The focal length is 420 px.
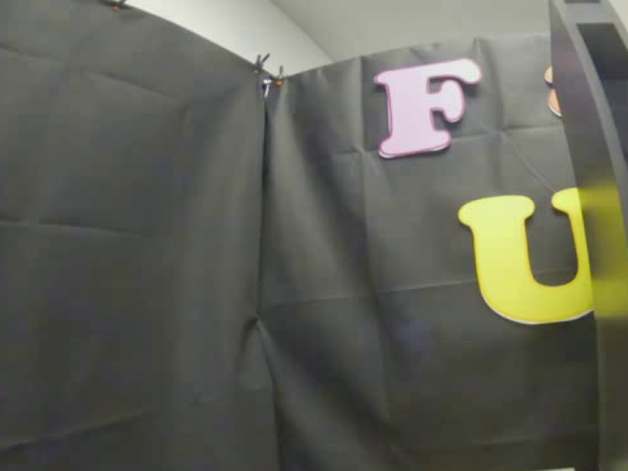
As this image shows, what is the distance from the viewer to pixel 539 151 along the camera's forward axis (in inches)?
33.29

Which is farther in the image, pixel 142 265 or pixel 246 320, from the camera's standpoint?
pixel 246 320

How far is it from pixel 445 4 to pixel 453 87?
5.072 feet

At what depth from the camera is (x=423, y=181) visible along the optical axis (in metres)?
0.948

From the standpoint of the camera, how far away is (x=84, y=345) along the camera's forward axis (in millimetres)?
635

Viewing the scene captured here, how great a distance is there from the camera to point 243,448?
2.713ft

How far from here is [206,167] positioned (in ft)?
3.341

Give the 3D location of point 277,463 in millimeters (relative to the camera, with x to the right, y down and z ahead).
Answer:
(-129, 627, 887)

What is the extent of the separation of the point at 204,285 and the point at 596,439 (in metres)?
0.938

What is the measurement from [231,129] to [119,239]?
1.670 ft

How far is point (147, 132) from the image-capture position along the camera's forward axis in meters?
0.876

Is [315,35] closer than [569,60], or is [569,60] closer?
[569,60]

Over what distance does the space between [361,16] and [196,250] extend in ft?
6.978

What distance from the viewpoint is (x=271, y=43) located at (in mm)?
2018

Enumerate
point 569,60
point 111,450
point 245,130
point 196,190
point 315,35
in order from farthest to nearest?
point 315,35
point 245,130
point 196,190
point 111,450
point 569,60

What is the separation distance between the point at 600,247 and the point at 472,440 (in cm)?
55.8

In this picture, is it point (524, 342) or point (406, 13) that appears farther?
point (406, 13)

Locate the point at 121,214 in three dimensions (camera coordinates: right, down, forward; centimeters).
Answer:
(-39.8, -6.6, 78.3)

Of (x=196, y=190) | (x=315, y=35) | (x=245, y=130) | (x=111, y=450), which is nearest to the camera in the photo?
(x=111, y=450)

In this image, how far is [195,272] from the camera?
0.903 m

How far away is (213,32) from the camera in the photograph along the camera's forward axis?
1.572 metres

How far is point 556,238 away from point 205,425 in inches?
34.65

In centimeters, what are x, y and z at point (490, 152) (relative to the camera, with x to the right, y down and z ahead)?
(40.0, -23.7, 89.9)
